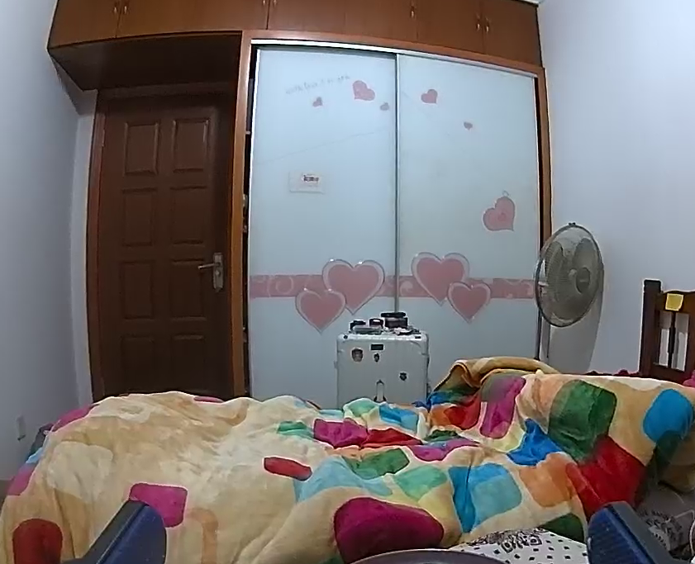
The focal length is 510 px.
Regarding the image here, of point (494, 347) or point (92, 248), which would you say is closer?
point (494, 347)

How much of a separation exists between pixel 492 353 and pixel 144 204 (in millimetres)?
2054

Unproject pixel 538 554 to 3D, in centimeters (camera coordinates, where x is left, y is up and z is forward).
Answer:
(-19.4, -27.2, 43.5)

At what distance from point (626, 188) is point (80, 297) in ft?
9.28

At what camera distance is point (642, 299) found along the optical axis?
174.4 centimetres

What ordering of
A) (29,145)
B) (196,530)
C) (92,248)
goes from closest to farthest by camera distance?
(196,530) < (29,145) < (92,248)

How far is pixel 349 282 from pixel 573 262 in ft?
3.24

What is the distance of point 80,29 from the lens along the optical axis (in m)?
2.05

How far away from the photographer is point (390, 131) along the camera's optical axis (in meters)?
2.35

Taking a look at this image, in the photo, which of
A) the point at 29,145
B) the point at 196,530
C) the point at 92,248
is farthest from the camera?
the point at 92,248

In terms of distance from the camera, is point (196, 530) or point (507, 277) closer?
point (196, 530)

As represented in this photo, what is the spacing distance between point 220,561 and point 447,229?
2.02m

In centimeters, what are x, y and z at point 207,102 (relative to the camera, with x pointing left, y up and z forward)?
(82.2, 107.0, 278.7)

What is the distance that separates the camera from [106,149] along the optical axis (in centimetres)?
269.5

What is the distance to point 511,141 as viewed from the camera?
8.001ft

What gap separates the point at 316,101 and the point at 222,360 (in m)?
1.46

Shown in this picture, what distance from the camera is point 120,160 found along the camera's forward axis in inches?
106.53

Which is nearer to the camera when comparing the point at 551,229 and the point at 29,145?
the point at 29,145

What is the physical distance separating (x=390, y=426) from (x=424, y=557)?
0.76 metres

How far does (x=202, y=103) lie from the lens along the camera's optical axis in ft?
9.13

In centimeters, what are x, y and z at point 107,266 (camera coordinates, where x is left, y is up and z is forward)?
(137.2, 12.8, 268.5)

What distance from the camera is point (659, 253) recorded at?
1671 millimetres

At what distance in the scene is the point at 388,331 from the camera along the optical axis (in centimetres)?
204.7
